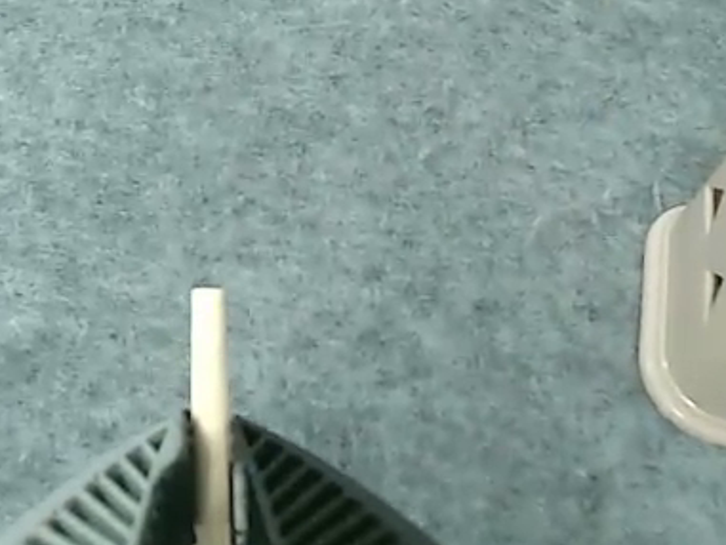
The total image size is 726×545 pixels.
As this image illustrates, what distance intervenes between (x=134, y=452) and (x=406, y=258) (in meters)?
0.133

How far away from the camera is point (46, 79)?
246 millimetres

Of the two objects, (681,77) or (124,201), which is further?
(681,77)

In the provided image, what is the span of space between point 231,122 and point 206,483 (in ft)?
0.474

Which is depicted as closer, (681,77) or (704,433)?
(704,433)

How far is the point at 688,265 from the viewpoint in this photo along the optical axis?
8.62 inches

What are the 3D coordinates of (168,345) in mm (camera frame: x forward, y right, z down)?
(210, -48, 18)

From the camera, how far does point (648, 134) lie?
0.271 m

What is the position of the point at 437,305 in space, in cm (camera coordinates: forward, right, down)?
(23.0, 2.0, 0.9)

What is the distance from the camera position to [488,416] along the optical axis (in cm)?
21.6

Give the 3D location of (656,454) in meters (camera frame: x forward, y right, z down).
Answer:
(0.219, 0.072, 0.045)

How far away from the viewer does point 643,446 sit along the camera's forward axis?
0.718ft

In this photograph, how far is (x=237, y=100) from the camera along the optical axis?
0.832ft

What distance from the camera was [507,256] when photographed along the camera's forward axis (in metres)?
0.241

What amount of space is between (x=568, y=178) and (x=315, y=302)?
0.087 meters

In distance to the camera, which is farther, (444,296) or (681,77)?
(681,77)

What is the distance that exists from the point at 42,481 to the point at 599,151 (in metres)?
0.181

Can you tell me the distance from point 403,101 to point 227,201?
0.213 feet

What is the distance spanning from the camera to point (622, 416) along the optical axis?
0.729 feet

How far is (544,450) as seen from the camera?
0.214 m

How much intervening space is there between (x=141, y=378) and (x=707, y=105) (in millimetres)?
193
